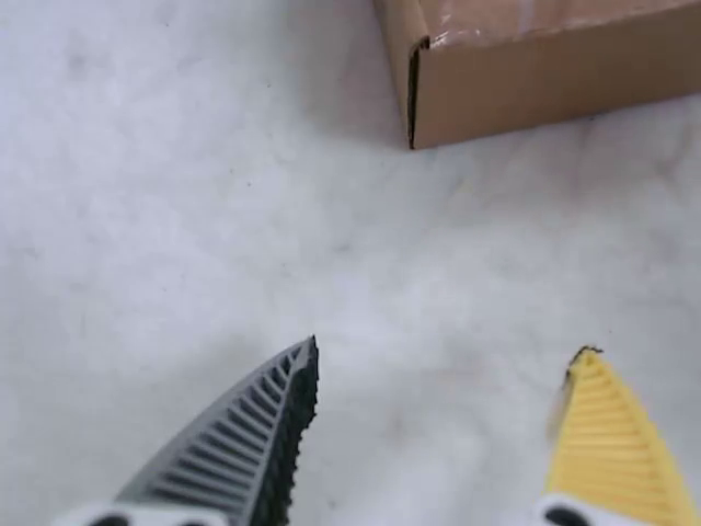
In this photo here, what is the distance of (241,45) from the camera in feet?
0.598

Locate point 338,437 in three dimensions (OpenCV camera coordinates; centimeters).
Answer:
(-0.4, 5.0, 14.4)

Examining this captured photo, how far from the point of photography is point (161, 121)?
17.7cm

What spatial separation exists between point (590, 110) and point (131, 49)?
6.49 inches

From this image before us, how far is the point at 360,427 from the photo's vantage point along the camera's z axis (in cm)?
14.4

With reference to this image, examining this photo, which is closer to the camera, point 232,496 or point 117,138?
point 232,496

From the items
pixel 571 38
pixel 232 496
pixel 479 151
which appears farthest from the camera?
pixel 479 151

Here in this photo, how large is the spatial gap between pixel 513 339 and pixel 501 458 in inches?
1.32

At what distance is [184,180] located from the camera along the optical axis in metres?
0.170

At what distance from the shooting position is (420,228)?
15.7 centimetres

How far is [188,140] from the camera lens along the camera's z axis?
0.571 ft

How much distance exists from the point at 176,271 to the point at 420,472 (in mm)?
97

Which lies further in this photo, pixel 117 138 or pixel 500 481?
pixel 117 138

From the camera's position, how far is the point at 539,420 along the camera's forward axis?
0.459 ft

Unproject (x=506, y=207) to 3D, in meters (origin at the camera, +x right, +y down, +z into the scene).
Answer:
(0.049, -0.018, 0.157)

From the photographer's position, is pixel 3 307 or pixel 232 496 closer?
pixel 232 496

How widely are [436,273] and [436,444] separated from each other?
50 millimetres

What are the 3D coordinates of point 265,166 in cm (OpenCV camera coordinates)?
(-3.0, -3.4, 16.8)

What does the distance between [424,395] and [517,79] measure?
93 millimetres

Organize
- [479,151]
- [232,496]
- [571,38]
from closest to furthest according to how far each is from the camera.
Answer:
[232,496]
[571,38]
[479,151]

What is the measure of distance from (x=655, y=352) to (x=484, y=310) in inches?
1.92

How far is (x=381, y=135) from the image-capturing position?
167mm

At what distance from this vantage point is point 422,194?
0.526 ft
